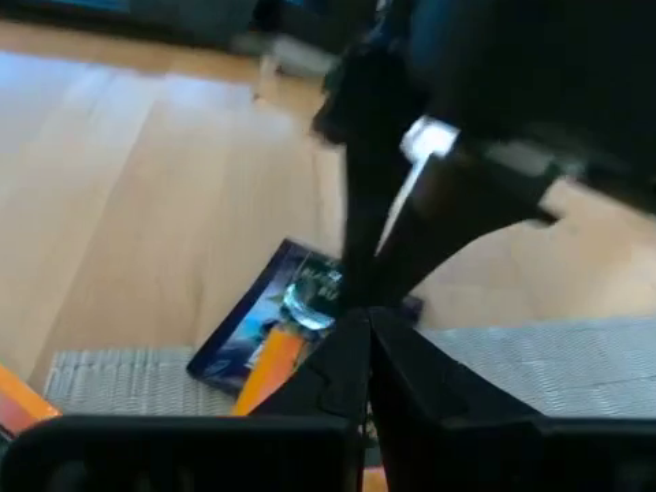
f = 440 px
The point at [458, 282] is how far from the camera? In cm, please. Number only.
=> 18.9
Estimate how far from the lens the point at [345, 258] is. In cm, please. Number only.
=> 14.1
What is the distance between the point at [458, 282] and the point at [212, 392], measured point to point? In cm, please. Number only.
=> 11.0
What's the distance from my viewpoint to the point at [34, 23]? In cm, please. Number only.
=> 28.1
